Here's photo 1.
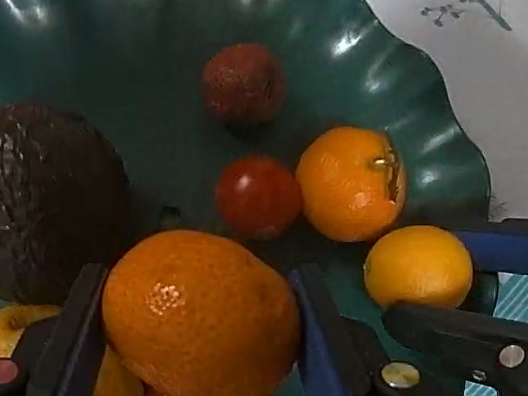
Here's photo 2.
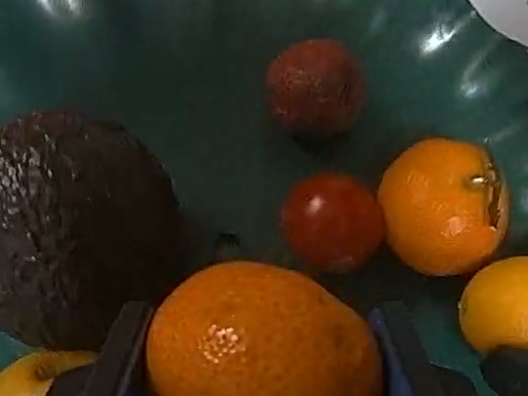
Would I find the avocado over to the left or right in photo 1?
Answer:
left
